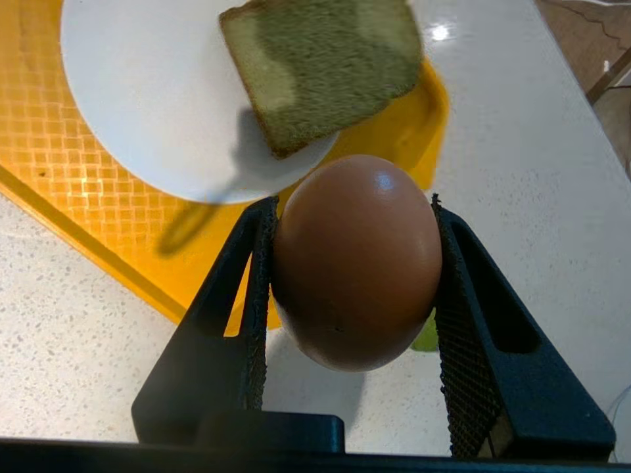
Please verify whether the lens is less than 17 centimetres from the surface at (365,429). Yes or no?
no
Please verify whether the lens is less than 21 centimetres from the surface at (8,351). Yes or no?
no
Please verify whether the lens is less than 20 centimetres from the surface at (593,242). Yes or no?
no
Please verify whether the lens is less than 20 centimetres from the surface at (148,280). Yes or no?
no
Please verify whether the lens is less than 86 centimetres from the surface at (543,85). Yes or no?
yes
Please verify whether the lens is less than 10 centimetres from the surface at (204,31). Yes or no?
no
